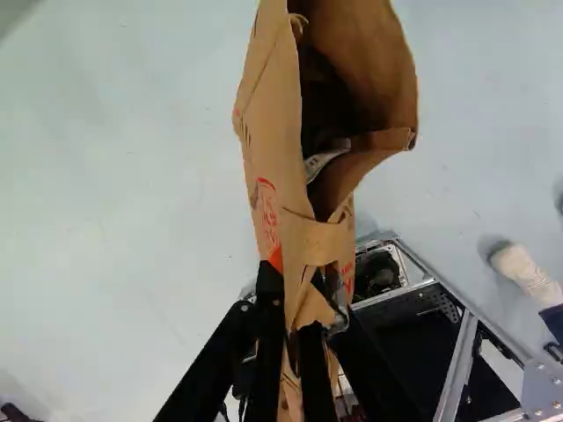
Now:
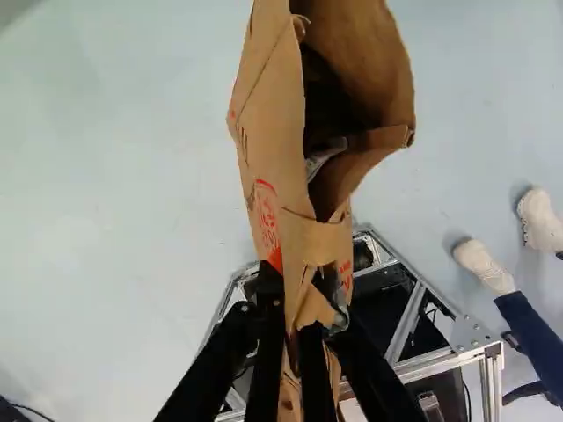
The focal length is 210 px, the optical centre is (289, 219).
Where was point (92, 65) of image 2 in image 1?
[85, 75]
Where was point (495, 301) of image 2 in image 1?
[541, 313]
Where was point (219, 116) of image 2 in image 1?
[220, 120]
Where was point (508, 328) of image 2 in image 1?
[552, 340]
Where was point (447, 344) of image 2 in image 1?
[516, 402]
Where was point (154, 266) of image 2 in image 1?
[160, 283]
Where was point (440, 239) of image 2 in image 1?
[474, 244]
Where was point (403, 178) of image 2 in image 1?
[429, 178]
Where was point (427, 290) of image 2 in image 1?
[479, 322]
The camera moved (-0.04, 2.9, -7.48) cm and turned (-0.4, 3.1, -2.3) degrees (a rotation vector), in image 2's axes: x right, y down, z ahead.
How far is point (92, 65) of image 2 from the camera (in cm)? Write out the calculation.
Match in image 1: (85, 75)
Lens distortion: too large to triangulate
Depth by eye ≈ 64.6 cm
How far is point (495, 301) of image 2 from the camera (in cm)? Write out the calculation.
Match in image 1: (541, 313)
Lens distortion: too large to triangulate
Depth by eye ≈ 78.8 cm
